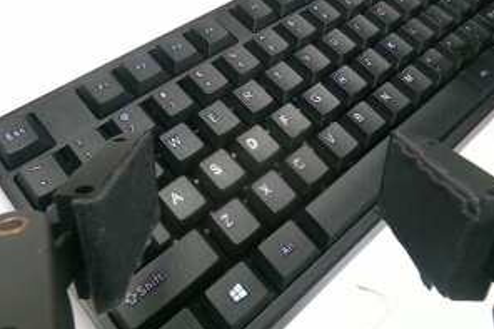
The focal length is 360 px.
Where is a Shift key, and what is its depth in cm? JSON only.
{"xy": [166, 283], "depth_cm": 11.9}
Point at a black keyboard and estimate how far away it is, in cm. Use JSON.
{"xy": [271, 92], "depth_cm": 16.2}
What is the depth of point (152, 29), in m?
0.196
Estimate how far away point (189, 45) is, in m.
0.163
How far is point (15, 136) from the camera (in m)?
0.135
